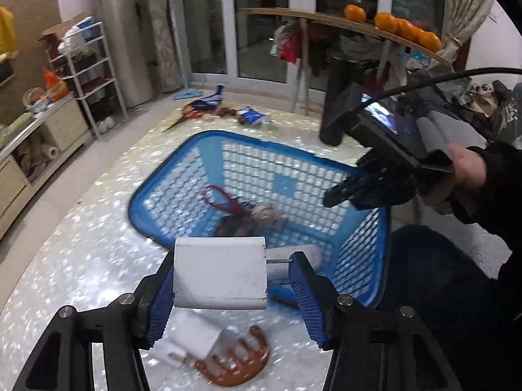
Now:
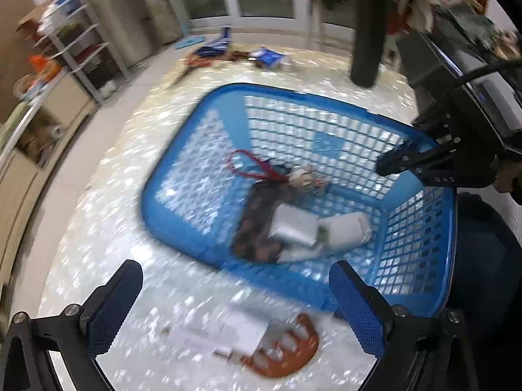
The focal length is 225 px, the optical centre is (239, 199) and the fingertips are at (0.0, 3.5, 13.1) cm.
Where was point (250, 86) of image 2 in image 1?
[226, 133]
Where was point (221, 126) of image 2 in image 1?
[200, 164]
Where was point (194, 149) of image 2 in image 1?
[176, 180]
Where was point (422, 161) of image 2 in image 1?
[357, 189]
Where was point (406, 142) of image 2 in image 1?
[349, 178]
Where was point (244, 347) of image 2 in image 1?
[197, 350]
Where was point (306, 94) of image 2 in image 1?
[268, 142]
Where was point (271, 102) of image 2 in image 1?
[241, 148]
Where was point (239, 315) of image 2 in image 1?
[195, 319]
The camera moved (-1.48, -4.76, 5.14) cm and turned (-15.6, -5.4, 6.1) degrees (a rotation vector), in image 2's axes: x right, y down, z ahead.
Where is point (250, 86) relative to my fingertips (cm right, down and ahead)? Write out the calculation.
In image 1: (226, 133)
Lens distortion: too large to triangulate
Estimated depth ≈ 20.3 cm
Right of the camera ≈ 1.1 cm
Down from the camera ≈ -11.3 cm
From the fingertips = (right, down, depth) - fingertips = (1.1, -11.3, 20.3) - (0.0, 3.5, 13.1) = (1.1, -14.8, 7.2) cm
Would closing now pinch that exact spot? no
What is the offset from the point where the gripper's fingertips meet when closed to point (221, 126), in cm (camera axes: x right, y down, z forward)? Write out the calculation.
In image 1: (200, 164)
Lens distortion: too large to triangulate
Estimated depth ≈ 23.5 cm
Right of the camera ≈ -1.9 cm
Down from the camera ≈ -7.9 cm
From the fingertips = (right, down, depth) - fingertips = (-1.9, -7.9, 23.5) - (0.0, 3.5, 13.1) = (-1.9, -11.4, 10.4) cm
Would closing now pinch that exact spot? no
